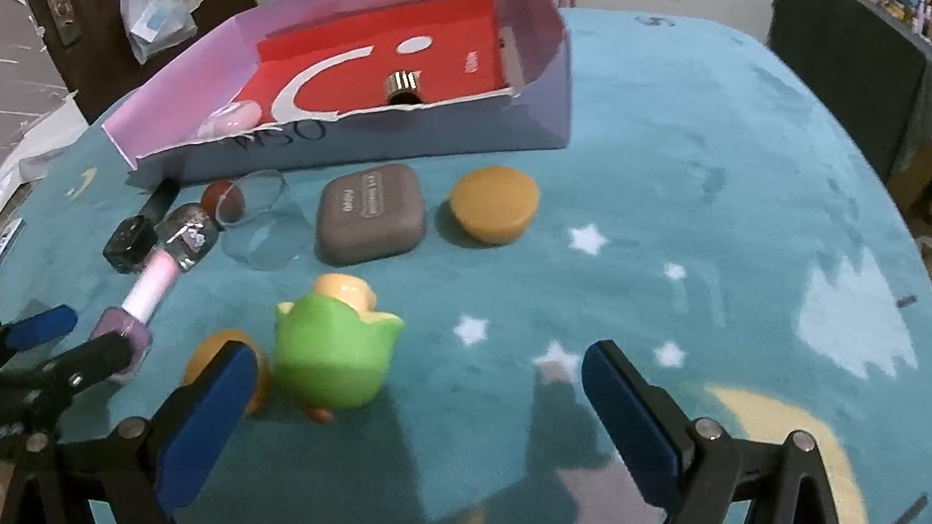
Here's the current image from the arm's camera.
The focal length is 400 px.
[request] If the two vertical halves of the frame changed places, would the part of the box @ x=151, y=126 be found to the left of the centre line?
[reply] No.
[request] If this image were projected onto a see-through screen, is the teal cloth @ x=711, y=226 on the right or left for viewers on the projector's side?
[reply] Right.
